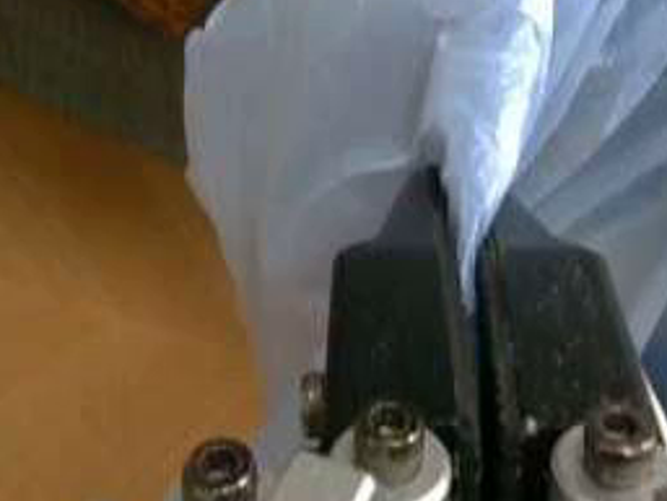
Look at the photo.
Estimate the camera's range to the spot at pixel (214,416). 98.8 centimetres
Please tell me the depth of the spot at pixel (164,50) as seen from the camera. 105.7 centimetres
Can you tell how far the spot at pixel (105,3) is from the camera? 103.2 centimetres
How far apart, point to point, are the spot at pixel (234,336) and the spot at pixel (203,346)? 4.4 centimetres
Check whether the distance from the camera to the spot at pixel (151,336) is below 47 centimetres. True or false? false
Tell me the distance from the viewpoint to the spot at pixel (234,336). 105.7 centimetres
